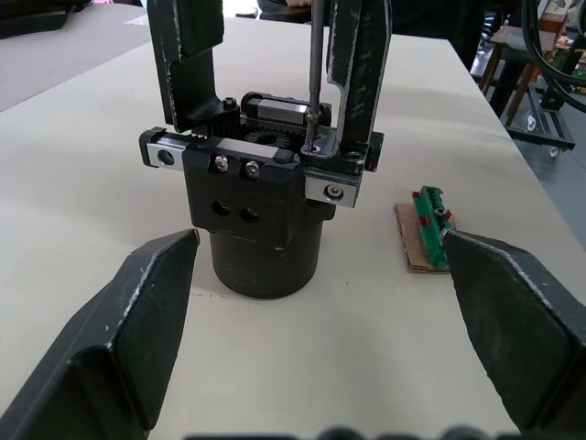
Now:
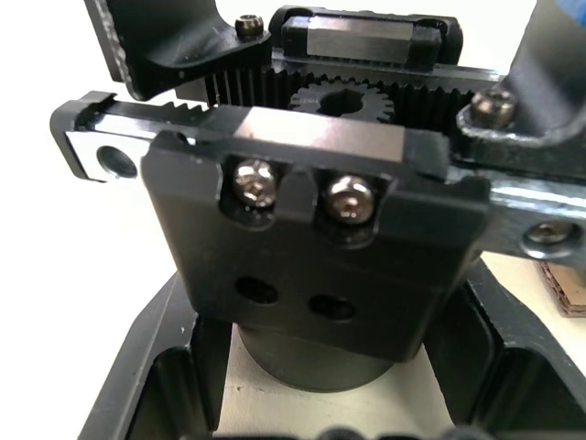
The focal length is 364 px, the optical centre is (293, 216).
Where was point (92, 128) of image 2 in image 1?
[157, 142]
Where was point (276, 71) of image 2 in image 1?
[241, 123]
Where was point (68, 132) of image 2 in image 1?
[147, 143]
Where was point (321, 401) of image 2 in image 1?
[258, 304]
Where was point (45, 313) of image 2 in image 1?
[97, 253]
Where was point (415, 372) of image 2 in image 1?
[314, 294]
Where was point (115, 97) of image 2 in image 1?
[166, 130]
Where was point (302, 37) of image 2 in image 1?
[255, 108]
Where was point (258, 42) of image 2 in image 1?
[233, 110]
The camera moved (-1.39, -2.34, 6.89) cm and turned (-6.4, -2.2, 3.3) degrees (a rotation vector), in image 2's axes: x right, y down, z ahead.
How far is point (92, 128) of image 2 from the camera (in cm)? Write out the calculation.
Same point in image 1: (157, 142)
Lens distortion: small
Corrected for the turn = (157, 142) rotated by (6.4, 2.2, -3.3) degrees = (164, 108)
Parallax in x = 164 - 92 = 72 px
Pixels from centre = 164 - 293 = -129 px
Depth = (focal length * move right - pixels from centre * move ahead) / parallax = (364 * (-1.39) - (-129) * 6.89) / 72 = (-505.96 - (-888.81)) / 72 = 382.85 / 72 = 5.3 cm
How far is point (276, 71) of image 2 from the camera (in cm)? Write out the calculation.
Same point in image 1: (241, 123)
Lens distortion: small
Corrected for the turn = (241, 123) rotated by (6.4, 2.2, -3.3) degrees = (247, 82)
Parallax in x = 247 - 276 = -29 px
Pixels from centre = 247 - 293 = -46 px
Depth = (focal length * move right - pixels from centre * move ahead) / parallax = (364 * (-1.39) - (-46) * 6.89) / (-29) = (-505.96 - (-316.94)) / (-29) = -189.02 / (-29) = 6.5 cm
